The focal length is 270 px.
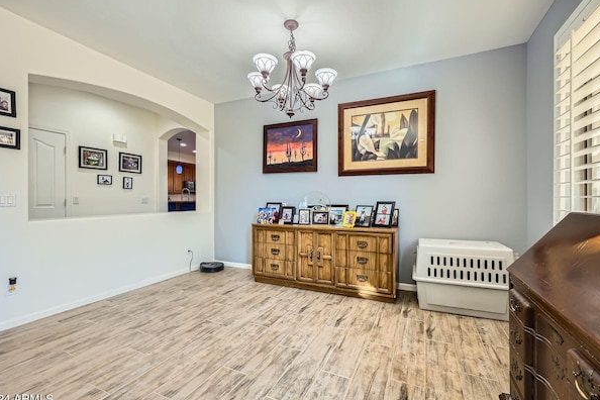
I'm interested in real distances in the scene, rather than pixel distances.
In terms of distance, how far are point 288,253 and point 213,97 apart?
2.78 m

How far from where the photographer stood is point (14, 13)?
2.43m

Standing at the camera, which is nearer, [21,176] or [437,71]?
[21,176]

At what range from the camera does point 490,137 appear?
9.61 feet

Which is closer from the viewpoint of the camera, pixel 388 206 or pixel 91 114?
pixel 388 206

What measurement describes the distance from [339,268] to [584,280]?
7.79ft

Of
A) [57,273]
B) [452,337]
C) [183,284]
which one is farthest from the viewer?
[183,284]

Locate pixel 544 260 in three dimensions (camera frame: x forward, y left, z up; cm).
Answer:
(124, -117, -29)

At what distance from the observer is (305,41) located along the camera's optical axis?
9.07ft

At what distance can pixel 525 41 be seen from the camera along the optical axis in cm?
273

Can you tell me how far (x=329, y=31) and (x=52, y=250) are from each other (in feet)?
11.4

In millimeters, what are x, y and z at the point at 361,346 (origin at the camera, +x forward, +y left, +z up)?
(2070, -483, -1156)

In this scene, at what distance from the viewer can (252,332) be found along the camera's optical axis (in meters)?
2.30

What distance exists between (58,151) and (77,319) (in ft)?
9.10

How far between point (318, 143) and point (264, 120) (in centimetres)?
102

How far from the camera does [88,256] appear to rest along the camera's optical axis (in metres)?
2.98

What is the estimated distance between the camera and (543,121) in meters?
2.35

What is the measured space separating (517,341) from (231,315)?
7.44ft

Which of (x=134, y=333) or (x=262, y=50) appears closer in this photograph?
(x=134, y=333)

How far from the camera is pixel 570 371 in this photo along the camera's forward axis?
764mm

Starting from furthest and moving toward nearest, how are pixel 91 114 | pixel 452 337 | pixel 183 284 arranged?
1. pixel 91 114
2. pixel 183 284
3. pixel 452 337

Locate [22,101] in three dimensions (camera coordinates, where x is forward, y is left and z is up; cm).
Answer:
(252, 255, 90)

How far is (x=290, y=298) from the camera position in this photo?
10.2 ft
